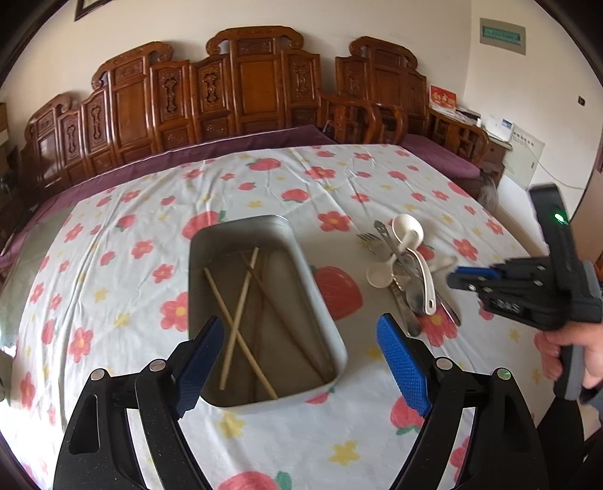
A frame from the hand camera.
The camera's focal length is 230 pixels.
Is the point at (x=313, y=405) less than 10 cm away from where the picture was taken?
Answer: no
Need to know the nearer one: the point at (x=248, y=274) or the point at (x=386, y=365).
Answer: point at (x=386, y=365)
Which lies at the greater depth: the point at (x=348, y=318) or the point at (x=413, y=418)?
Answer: point at (x=348, y=318)
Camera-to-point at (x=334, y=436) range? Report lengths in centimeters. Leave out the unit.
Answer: 15.8
